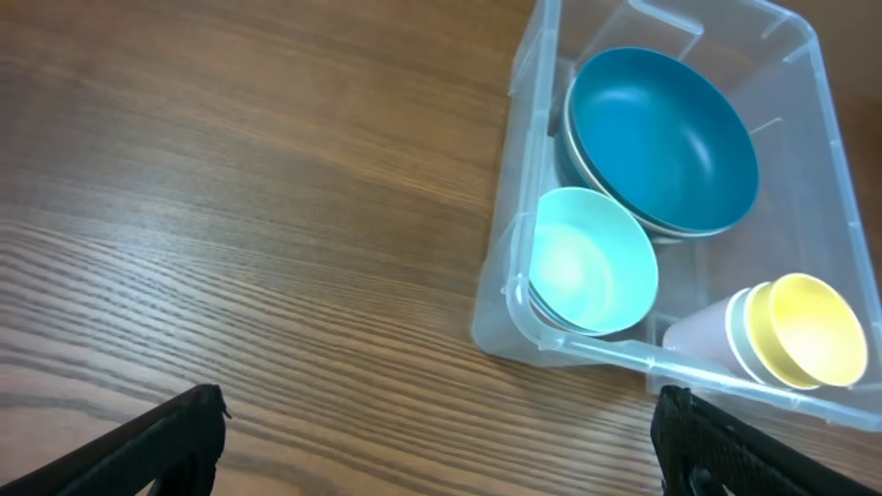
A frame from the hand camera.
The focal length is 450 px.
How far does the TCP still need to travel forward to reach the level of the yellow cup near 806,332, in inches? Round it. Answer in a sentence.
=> In the pointing direction, the distance still to close between the jaws and the yellow cup near 806,332 is 7 in.
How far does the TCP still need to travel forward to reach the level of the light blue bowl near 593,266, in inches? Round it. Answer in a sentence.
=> In the pointing direction, the distance still to close between the jaws and the light blue bowl near 593,266 is 11 in.
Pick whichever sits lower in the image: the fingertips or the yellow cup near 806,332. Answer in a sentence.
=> In the image, the fingertips appear lower than the yellow cup near 806,332.
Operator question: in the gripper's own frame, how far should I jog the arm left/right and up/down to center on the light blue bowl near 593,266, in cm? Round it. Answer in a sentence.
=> Aligning the claw with the light blue bowl near 593,266 in the gripper's own frame takes 13 cm right and 12 cm down.
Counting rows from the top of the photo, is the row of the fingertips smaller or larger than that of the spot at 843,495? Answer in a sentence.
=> The row number is smaller for the fingertips.
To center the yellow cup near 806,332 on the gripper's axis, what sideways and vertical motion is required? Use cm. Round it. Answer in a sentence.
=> The alignment correction needed for the yellow cup near 806,332 in gripper coordinates is 24 cm right and 11 cm down.
